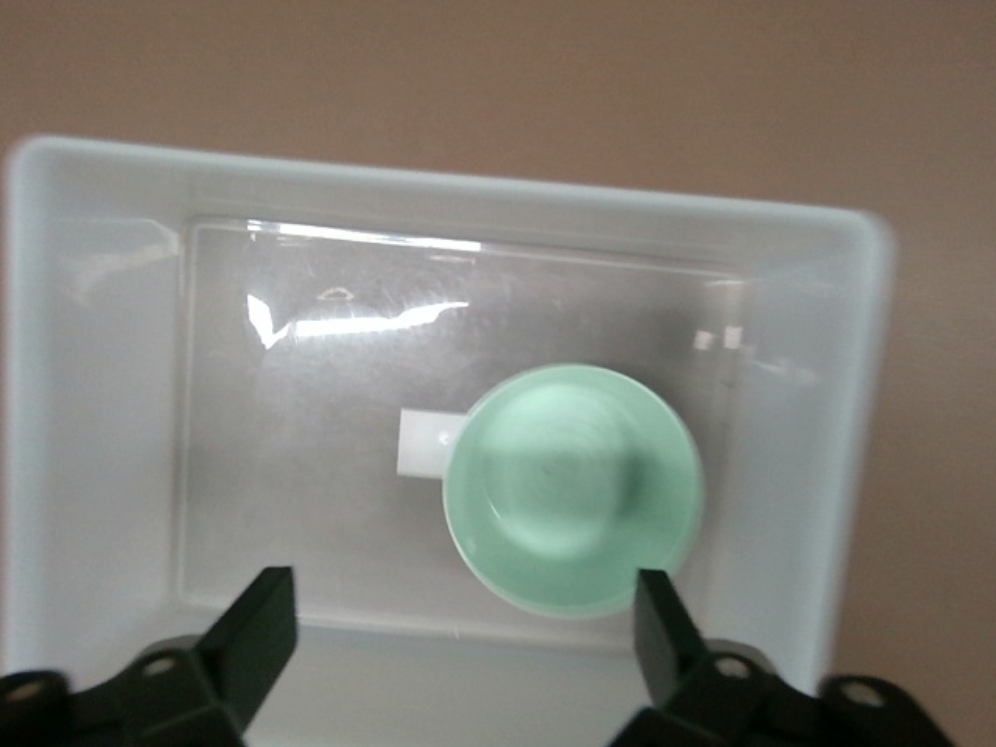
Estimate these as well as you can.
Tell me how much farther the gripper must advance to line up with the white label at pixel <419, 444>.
Roughly 16.4 centimetres.
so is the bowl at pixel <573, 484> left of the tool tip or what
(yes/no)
No.
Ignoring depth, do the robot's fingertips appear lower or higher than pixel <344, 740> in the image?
Higher.
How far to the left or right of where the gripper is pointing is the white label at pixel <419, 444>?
3.5 centimetres left.
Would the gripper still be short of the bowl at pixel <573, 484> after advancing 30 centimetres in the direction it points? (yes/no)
No.
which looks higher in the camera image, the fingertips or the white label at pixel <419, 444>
The white label at pixel <419, 444>.
